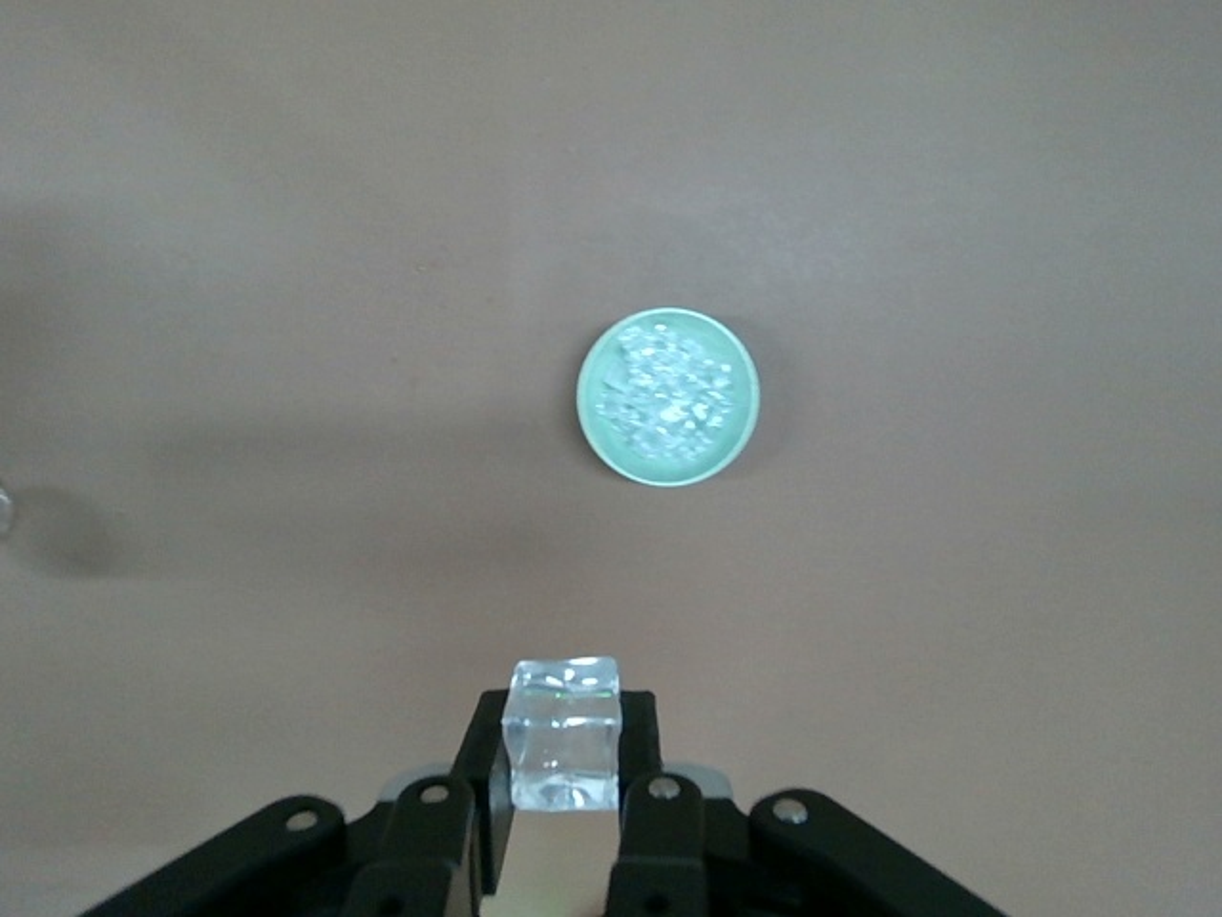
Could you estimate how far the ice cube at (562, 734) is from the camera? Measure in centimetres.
13.8 centimetres
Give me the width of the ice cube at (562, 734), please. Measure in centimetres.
2.3 centimetres
